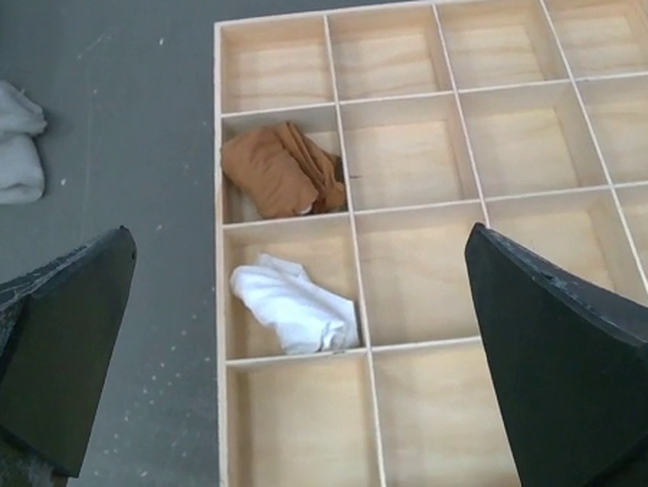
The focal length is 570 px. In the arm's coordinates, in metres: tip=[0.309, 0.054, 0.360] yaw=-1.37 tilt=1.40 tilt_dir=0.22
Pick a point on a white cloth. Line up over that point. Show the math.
White cloth: pixel (311, 320)
Where the gripper would land: (327, 401)
Offset right in the image ≈ -0.011 m
Offset up in the image ≈ 0.052 m
Image right, in the arm's axes = (cos(yaw), sin(yaw)) = (cos(-1.37), sin(-1.37)) = (0.199, -0.980)
Image up, in the arm's axes = (-sin(yaw), cos(yaw)) = (0.980, 0.199)
Move = offset right × image right + offset up × image up = -0.011 × (0.199, -0.980) + 0.052 × (0.980, 0.199) = (0.049, 0.021) m
New position = tip + move = (0.309, 0.054) + (0.049, 0.021) = (0.358, 0.075) m
Distance to move = √(0.049² + 0.021²) = 0.053 m
Lined up before moving (within 0.02 m)? 0.053 ≥ 0.02, so no
